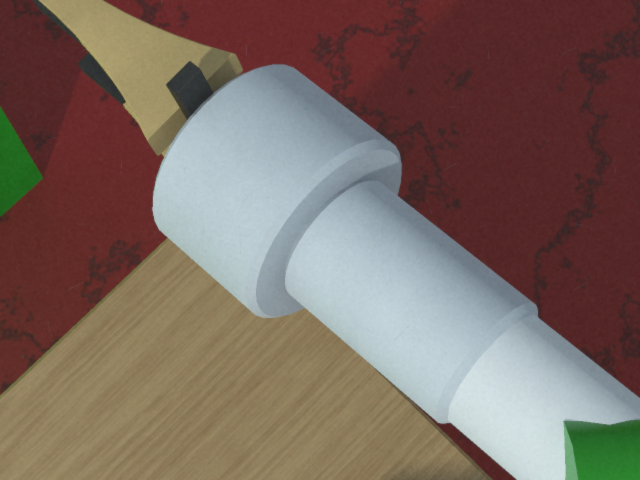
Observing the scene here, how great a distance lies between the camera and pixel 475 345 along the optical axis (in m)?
0.44

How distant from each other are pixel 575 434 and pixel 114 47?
8.40 inches

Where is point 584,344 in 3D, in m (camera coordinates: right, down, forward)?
(0.276, 0.109, 1.451)

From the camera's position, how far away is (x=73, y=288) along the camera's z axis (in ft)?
4.78

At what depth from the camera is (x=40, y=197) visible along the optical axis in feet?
4.86

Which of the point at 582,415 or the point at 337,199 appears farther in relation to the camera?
the point at 337,199

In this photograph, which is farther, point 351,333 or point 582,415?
point 351,333

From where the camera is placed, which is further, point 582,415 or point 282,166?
point 282,166

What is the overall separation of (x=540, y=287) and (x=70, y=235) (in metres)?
0.50

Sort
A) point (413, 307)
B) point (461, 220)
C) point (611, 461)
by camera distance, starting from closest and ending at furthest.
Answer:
point (611, 461) < point (413, 307) < point (461, 220)

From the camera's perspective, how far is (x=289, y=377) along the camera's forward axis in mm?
687

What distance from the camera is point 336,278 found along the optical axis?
45.9cm

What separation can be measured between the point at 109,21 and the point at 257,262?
111mm

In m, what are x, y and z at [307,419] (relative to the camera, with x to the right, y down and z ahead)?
(-0.006, 0.088, 0.682)

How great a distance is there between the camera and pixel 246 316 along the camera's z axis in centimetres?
69.4

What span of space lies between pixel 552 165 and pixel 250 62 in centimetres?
34.6

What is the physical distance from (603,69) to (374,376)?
36.33 inches

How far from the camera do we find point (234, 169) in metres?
0.46

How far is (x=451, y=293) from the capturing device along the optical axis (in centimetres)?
44.6

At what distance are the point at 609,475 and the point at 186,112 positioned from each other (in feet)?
0.61

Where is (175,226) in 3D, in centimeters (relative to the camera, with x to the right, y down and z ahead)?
(-5.0, -0.5, 48.6)

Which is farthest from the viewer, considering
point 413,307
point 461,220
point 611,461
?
point 461,220

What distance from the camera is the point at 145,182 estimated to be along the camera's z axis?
148.7cm
